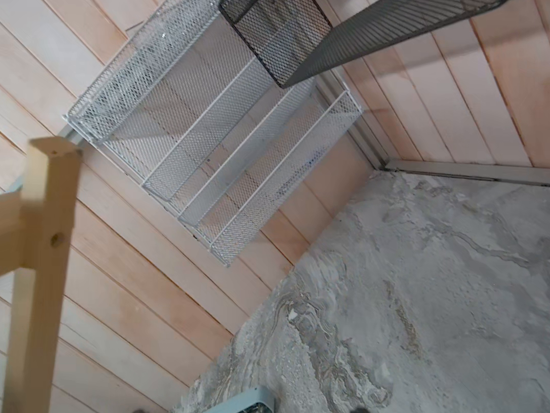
Say how much deeper the spot at (x=142, y=334) sits than the spot at (x=410, y=49).
A: 2 in B: 1 in C: 4 in D: 10 in
-> C
The spot at (x=410, y=379) or the spot at (x=164, y=62): which one is farther away from the camera?
A: the spot at (x=164, y=62) B: the spot at (x=410, y=379)
-> A
Tell me how far into the scene the spot at (x=525, y=159) sits, measured from the camera.
A: 37 in B: 144 in C: 19 in D: 73 in
-> C
How much distance separates the camera from the spot at (x=358, y=299)?
A: 71 in B: 37 in C: 20 in D: 10 in
-> C
